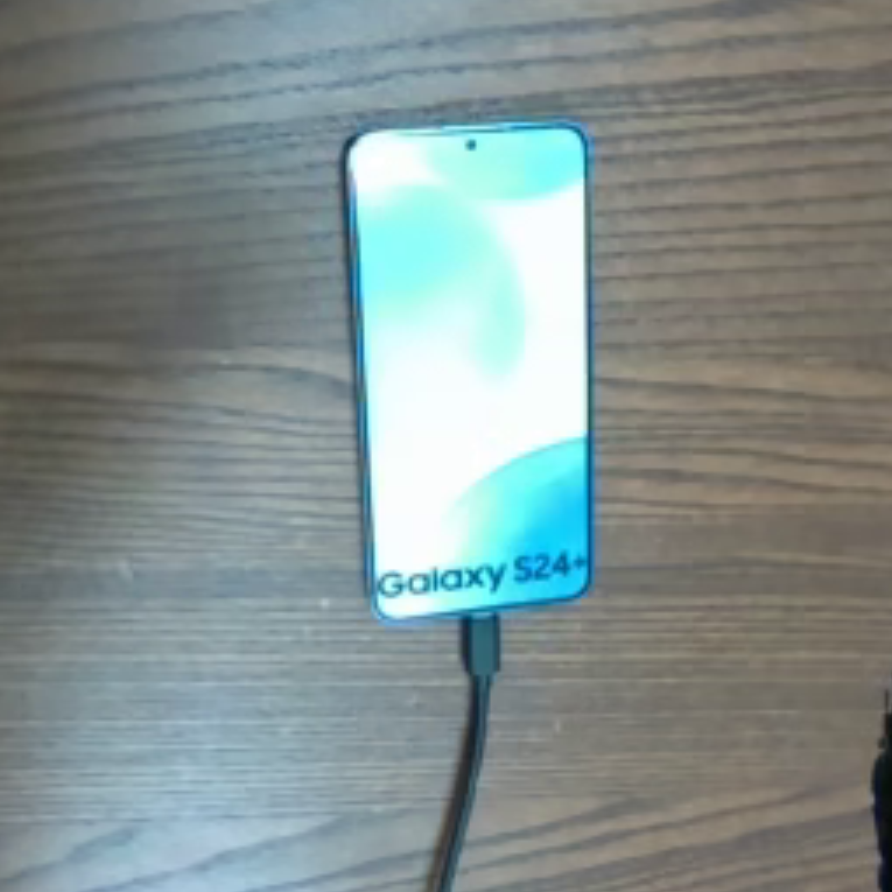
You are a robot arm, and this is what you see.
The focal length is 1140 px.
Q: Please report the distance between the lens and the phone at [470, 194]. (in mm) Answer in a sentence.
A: Seen from the camera, the phone at [470, 194] lies at a depth of 345 mm.
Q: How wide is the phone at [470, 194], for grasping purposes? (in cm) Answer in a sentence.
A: For the phone at [470, 194], the width is 7.4 cm.
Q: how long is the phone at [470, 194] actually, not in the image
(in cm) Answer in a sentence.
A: Measured end to end, the phone at [470, 194] is approximately 15.6 cm.
